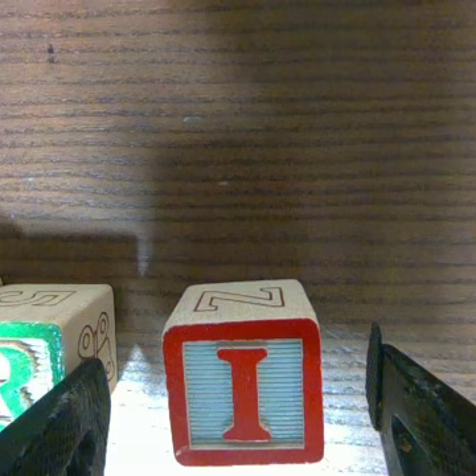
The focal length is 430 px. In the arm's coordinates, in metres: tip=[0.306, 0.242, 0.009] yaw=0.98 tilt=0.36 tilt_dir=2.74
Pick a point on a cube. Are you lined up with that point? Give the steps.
Cube: at (241, 331)
Going straight down, the gripper lands at: (228, 394)
Offset right in the image ~ 0.004 m
Offset up in the image ~ 0.018 m
Image right, in the arm's axes = (cos(yaw), sin(yaw)) = (cos(0.98), sin(0.98)) = (0.557, 0.830)
Image up, in the arm's axes = (-sin(yaw), cos(yaw)) = (-0.830, 0.557)
Move = offset right * image right + offset up * image up = 0.004 * (0.557, 0.830) + 0.018 * (-0.830, 0.557) = (-0.013, 0.013) m
Target = tip + move = (0.306, 0.242) + (-0.013, 0.013) = (0.293, 0.255) m
Length of the move = sqrt((-0.013)**2 + 0.013**2) = 0.018 m
Lined up (within 0.02 m)? 0.018 < 0.02, so yes
